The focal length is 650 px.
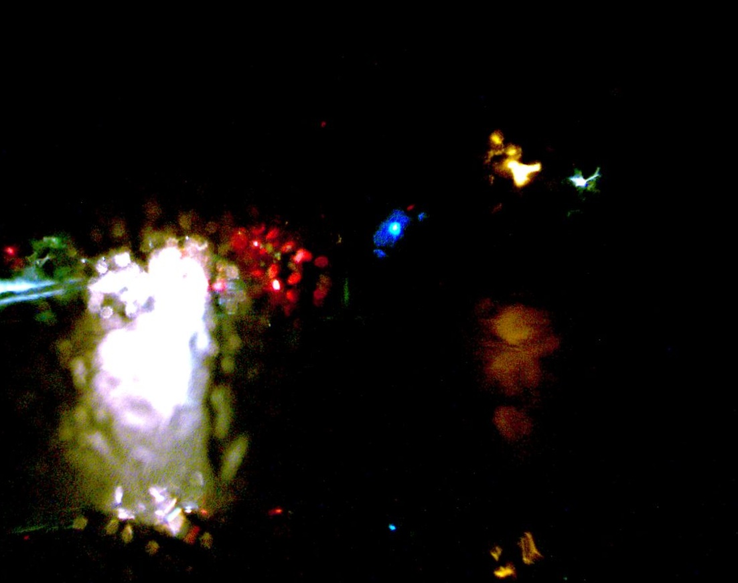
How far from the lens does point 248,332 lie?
1231cm

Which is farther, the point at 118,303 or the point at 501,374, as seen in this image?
the point at 118,303

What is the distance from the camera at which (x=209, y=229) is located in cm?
1208

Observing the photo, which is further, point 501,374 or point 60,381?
point 501,374

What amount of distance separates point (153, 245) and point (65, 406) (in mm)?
14873

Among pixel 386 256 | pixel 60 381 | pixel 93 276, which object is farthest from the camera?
pixel 386 256

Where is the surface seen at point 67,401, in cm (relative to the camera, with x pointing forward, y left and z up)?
(646, 317, -117)

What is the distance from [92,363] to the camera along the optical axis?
349 inches

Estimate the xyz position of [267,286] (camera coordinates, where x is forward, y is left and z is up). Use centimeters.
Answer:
(1237, 195, 9)

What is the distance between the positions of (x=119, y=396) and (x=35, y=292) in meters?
20.5

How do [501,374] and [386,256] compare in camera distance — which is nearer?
[501,374]

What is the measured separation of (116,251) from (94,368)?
12471 millimetres

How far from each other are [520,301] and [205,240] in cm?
1323

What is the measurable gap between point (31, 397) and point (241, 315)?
582 centimetres

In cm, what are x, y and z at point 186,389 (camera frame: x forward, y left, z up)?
(720, 206, -112)

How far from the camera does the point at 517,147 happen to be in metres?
22.5

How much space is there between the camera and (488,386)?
7747 mm

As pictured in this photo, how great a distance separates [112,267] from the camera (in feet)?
65.9

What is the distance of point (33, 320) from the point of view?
14.7 metres

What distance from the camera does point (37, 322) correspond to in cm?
1387

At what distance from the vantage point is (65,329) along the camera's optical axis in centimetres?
1291

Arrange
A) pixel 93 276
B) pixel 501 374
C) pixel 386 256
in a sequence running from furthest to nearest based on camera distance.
pixel 386 256
pixel 93 276
pixel 501 374

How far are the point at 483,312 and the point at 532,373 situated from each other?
374 inches
